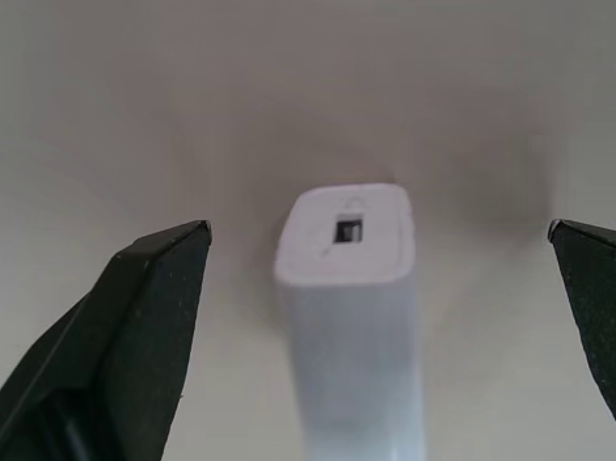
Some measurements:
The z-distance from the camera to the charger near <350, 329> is 84 millimeters.
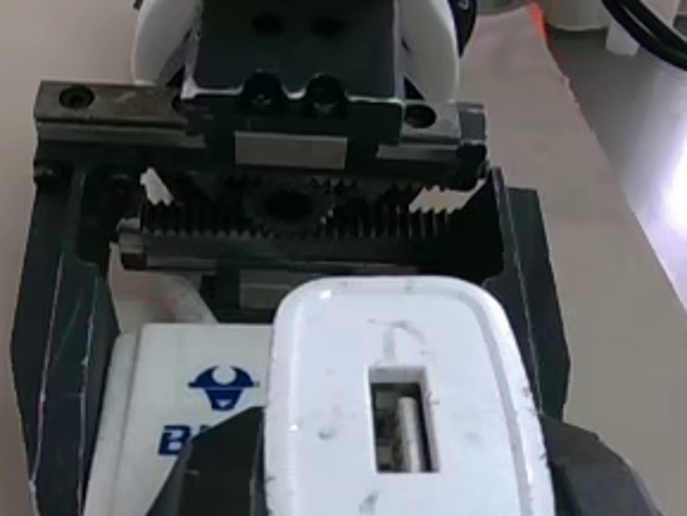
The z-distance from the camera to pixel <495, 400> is 83 millimeters.
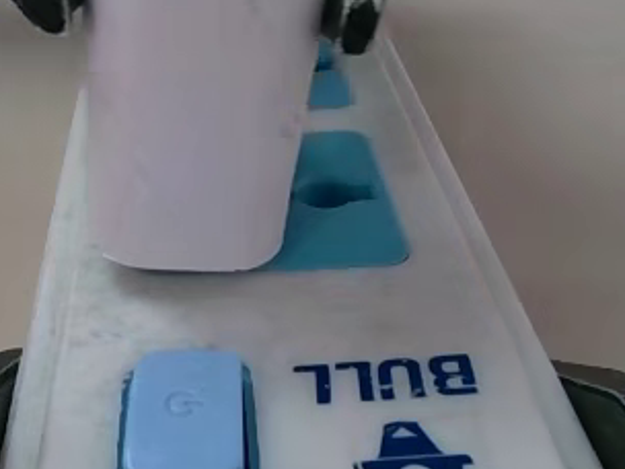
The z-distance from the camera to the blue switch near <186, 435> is 70 millimeters.
